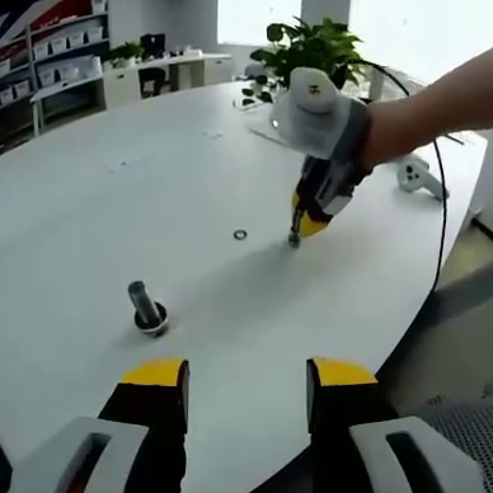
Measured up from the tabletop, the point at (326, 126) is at 19cm.
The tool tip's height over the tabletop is 14cm.
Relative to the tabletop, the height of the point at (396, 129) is 19cm.
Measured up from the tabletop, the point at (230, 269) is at 0cm.
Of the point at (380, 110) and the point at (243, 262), the point at (380, 110) is higher.
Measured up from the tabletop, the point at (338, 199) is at 11cm.
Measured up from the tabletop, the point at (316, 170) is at 11cm.
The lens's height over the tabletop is 26cm.
